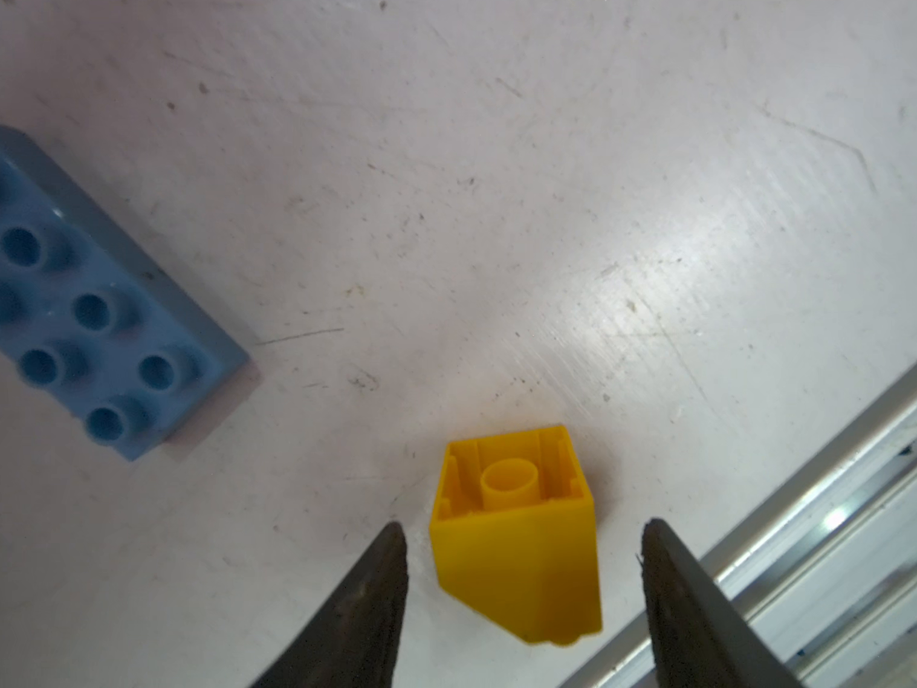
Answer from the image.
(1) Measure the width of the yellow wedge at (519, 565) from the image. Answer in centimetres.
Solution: 3.2 centimetres
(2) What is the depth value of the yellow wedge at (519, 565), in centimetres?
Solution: 8.0 centimetres
